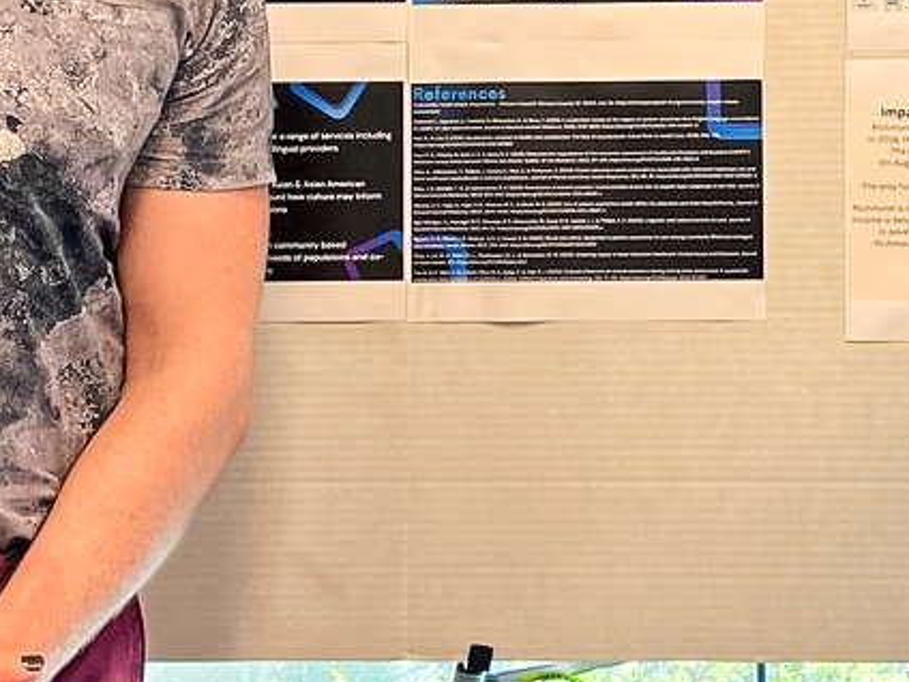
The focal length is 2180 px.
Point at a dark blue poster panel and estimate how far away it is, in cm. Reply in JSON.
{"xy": [588, 183], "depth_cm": 166.8}
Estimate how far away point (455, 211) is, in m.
1.67
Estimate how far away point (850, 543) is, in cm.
166.8
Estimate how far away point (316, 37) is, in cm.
167.8
